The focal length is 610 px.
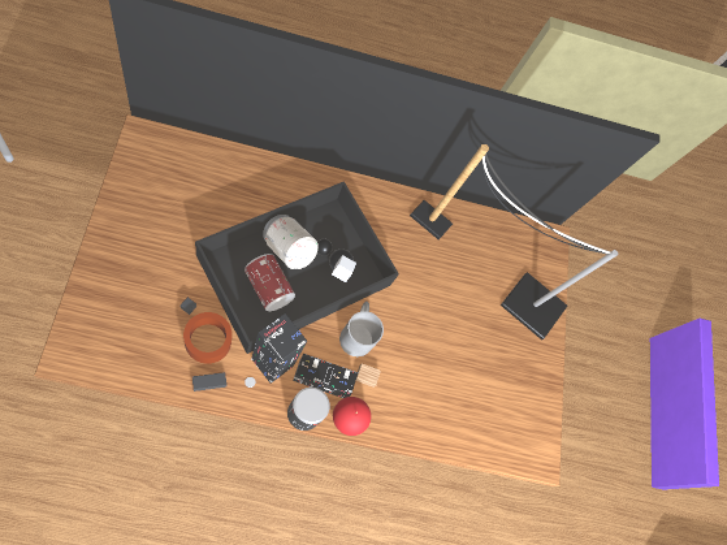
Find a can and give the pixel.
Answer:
[308, 409]

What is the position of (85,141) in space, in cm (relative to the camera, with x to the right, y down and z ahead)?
(-104.6, -49.4, 223.7)

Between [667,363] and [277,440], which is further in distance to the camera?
[667,363]

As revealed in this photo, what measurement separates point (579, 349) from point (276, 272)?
4.976 feet

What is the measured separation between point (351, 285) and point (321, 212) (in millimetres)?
198

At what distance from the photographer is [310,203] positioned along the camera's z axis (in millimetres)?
1440

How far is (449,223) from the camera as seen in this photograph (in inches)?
60.68

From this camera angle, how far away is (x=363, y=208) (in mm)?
1516

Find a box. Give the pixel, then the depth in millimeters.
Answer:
(277, 347), 1116 millimeters

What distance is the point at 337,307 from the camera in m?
1.36

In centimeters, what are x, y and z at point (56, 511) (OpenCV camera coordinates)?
(-94.0, 73.2, 175.2)

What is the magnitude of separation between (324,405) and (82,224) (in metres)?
1.38

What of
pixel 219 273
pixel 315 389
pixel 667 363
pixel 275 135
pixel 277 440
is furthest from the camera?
pixel 667 363

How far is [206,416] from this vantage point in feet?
6.45

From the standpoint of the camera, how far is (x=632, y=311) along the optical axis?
252.1cm

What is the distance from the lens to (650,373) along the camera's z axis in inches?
95.37

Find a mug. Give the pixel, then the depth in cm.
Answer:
(362, 332), 138.8 cm

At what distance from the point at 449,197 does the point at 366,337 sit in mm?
375

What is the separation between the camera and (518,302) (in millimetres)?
1502

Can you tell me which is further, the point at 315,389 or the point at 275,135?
the point at 275,135
